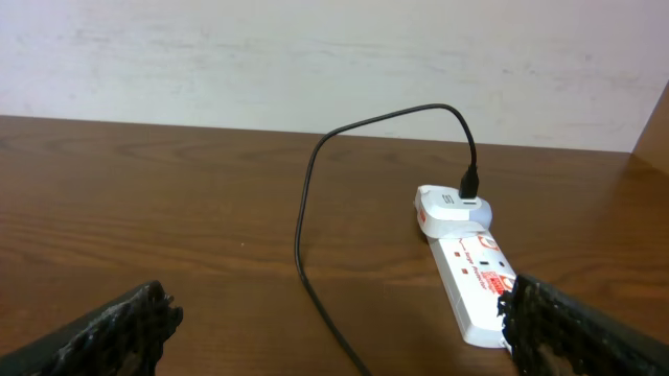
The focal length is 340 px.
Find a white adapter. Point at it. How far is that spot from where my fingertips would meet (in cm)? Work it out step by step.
Where the fingertips would meet: pixel (330, 310), depth ≈ 9.5 cm
White adapter: pixel (477, 273), depth ≈ 29.9 cm
Ahead = object depth - fingertip depth = 29.9 - 9.5 = 20.4 cm
Right of the fingertips ≈ 12.9 cm
Down from the fingertips ≈ 4.2 cm
Total distance = sqrt(ahead^2 + right^2 + down^2) = sqrt(20.4^2 + 12.9^2 + 4.2^2) = 24.5 cm
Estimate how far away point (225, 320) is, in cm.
27.3
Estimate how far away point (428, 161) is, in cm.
53.4
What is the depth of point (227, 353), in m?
0.249
